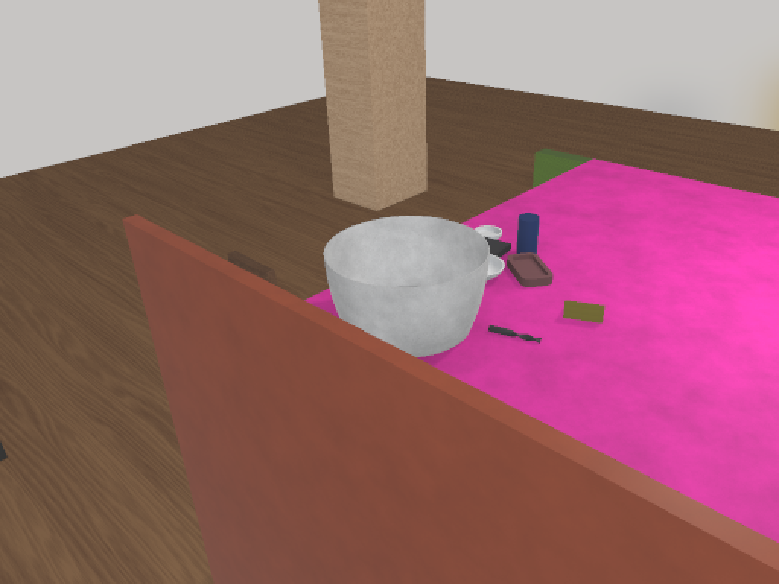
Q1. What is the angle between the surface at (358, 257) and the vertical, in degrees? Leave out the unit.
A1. 9

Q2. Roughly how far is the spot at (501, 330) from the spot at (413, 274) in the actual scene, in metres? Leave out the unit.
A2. 0.20

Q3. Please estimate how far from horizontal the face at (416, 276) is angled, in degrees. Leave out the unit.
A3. 74

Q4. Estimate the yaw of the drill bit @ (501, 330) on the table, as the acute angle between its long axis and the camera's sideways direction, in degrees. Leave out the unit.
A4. 28

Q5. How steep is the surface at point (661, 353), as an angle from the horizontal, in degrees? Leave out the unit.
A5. 0

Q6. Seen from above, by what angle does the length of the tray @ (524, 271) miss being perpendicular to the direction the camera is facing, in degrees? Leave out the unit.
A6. 80

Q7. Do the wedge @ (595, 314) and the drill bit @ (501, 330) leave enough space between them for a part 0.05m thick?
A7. Yes

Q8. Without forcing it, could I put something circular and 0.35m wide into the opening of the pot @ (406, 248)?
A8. No

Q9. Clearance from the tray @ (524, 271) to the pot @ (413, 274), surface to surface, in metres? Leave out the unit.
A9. 0.11

